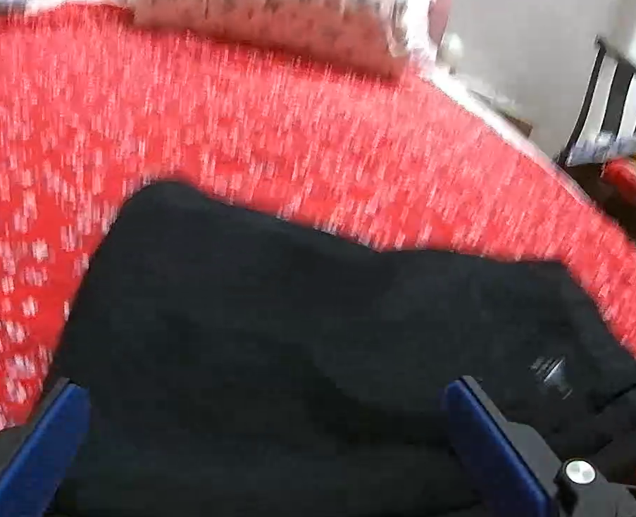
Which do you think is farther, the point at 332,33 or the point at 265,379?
the point at 332,33

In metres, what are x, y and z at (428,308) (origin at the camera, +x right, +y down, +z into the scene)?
(0.062, 0.027, 0.234)

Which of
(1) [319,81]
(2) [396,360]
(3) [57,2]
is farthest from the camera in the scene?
(3) [57,2]

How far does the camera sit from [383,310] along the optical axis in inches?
8.86

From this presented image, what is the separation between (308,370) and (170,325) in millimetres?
64

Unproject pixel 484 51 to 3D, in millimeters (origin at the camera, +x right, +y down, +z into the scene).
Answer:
(803, -956, 1754)

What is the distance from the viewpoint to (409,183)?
51.4cm

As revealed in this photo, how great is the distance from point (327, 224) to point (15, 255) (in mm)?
244

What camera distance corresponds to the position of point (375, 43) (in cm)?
95.9

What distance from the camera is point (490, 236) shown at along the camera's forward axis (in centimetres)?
46.1

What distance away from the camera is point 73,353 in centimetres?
16.2

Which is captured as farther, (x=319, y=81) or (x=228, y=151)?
(x=319, y=81)

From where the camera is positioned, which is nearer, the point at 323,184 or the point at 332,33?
the point at 323,184

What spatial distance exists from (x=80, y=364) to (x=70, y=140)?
0.974 ft

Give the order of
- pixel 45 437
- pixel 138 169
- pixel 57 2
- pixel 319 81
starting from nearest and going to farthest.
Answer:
pixel 45 437
pixel 138 169
pixel 319 81
pixel 57 2

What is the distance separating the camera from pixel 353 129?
0.63 meters

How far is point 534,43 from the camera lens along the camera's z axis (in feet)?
5.78

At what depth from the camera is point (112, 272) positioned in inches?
7.75

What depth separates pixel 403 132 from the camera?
2.300 feet

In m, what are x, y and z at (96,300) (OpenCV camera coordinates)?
(-0.103, 0.020, 0.183)

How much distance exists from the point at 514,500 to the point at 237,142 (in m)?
0.45

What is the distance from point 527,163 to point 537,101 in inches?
55.22

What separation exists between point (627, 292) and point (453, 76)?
59.17 inches
